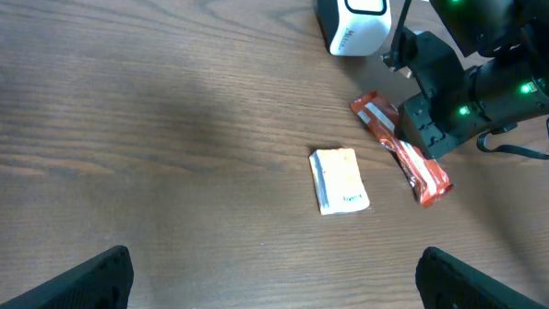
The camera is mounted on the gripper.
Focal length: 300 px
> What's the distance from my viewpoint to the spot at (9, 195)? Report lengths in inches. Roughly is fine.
11 in
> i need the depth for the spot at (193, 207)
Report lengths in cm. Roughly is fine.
31 cm
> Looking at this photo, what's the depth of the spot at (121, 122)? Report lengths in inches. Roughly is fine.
13 in
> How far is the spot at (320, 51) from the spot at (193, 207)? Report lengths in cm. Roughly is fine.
30 cm
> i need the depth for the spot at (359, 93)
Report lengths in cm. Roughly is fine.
44 cm
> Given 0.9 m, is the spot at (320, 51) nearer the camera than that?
yes
